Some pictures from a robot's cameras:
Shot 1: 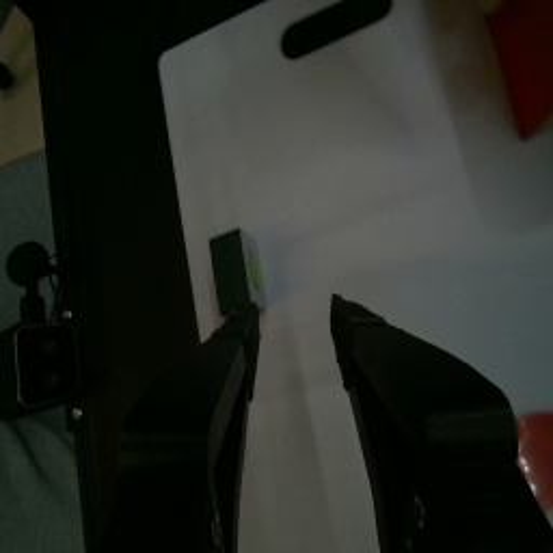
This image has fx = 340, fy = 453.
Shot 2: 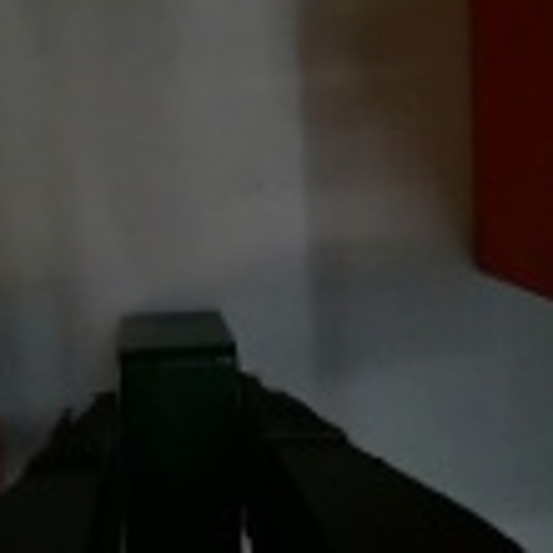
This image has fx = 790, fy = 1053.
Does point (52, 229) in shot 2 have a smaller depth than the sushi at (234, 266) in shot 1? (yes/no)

Yes

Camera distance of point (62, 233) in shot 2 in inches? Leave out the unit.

6.8

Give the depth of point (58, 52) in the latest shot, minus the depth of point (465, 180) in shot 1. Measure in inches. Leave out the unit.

-1.9

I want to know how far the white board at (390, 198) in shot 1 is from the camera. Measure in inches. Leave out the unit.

9.0

